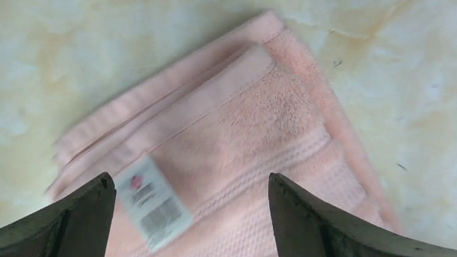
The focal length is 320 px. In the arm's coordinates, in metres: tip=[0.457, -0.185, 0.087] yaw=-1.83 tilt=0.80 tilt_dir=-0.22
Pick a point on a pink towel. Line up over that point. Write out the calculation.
Pink towel: pixel (235, 118)
Going straight down, the gripper lands at: (194, 167)
Error right in the image ≈ 0.024 m
Error up in the image ≈ 0.030 m
Image right, in the arm's axes = (cos(yaw), sin(yaw)) = (cos(-1.83), sin(-1.83)) = (-0.256, -0.967)
Image up, in the arm's axes = (-sin(yaw), cos(yaw)) = (0.967, -0.256)
Move = error right × image right + error up × image up = 0.024 × (-0.256, -0.967) + 0.030 × (0.967, -0.256) = (0.023, -0.031) m
Goal = tip + move = (0.457, -0.185) + (0.023, -0.031) = (0.480, -0.216) m
Distance to move = √(0.023² + (-0.031)²) = 0.039 m
Lined up before the move (within 0.02 m)? 0.039 ≥ 0.02, so no
